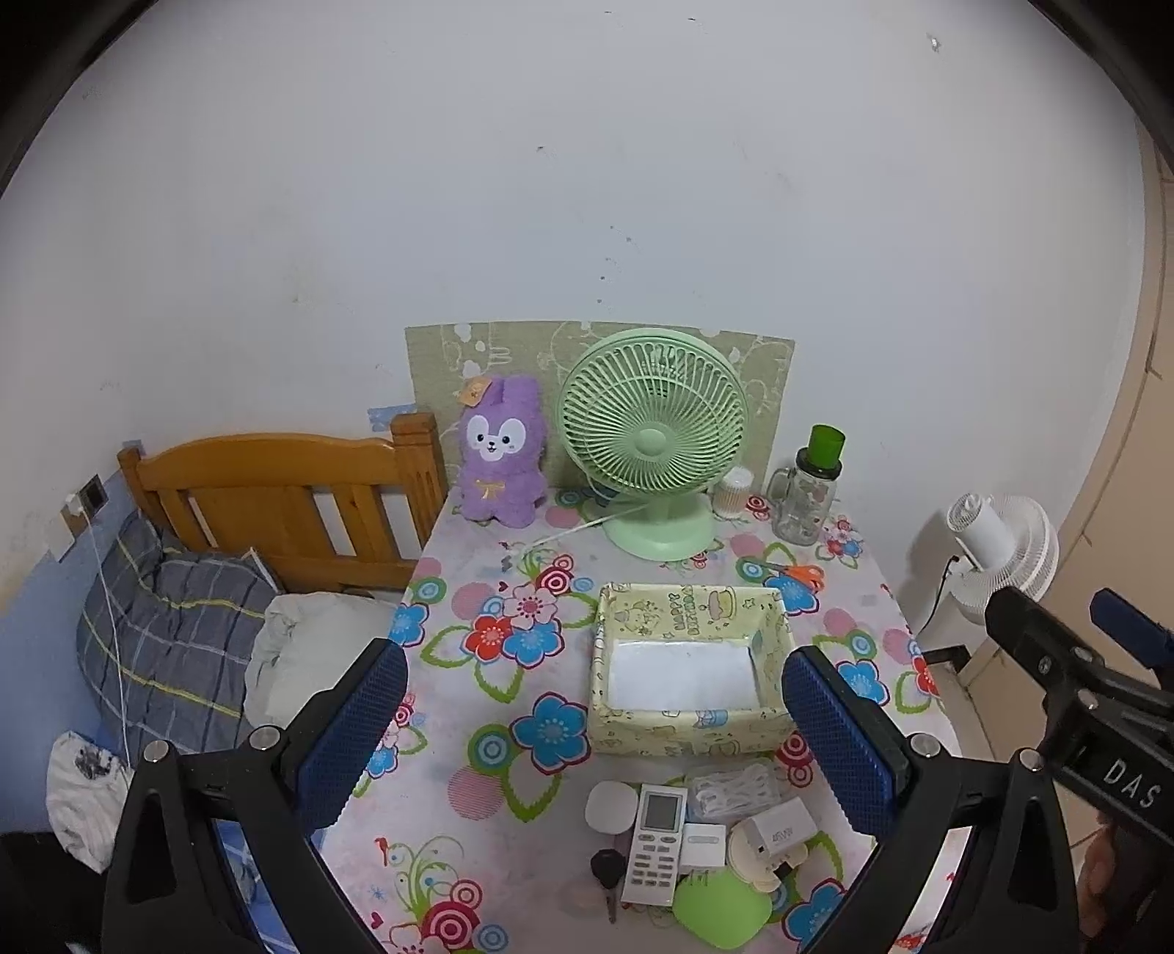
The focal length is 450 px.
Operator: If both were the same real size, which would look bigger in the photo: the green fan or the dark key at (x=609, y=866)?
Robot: the dark key
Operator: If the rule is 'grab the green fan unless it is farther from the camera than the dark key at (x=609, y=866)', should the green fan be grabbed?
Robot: no
